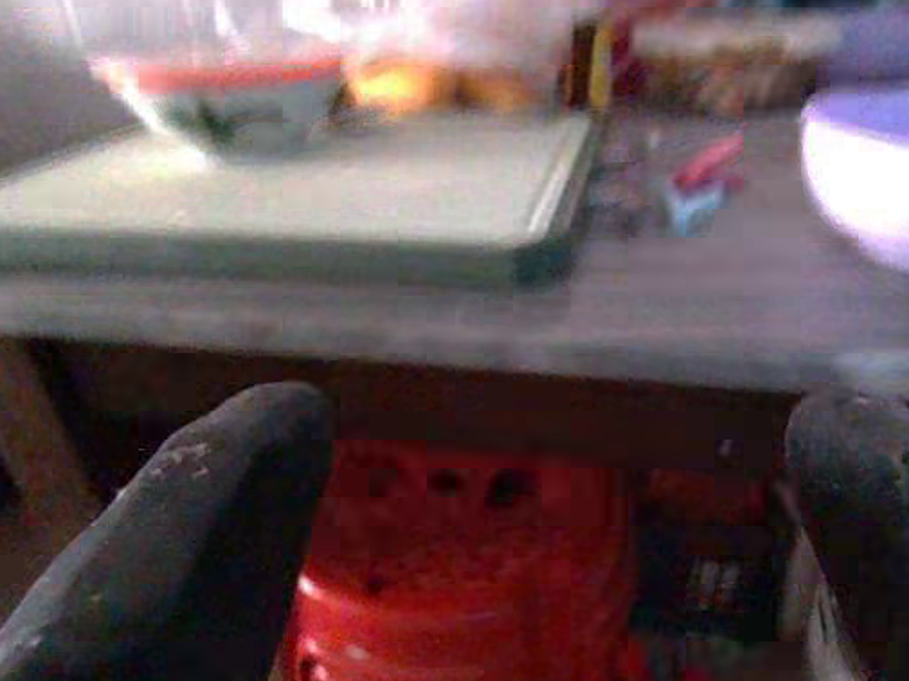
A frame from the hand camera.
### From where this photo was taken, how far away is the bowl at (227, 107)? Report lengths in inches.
16.9 in.

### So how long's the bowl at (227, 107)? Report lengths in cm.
12.3 cm.

